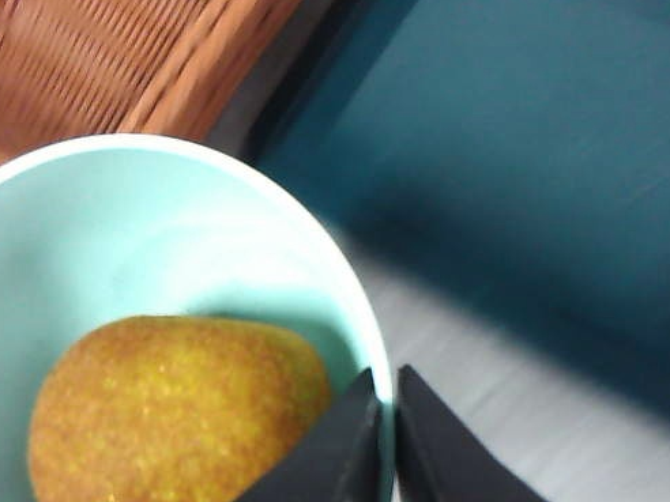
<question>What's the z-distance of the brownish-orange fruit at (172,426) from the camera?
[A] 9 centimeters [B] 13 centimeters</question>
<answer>B</answer>
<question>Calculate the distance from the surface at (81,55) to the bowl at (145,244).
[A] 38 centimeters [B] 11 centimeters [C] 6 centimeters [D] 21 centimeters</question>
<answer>D</answer>
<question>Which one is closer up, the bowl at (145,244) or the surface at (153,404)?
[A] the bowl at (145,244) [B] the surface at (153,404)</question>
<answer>B</answer>
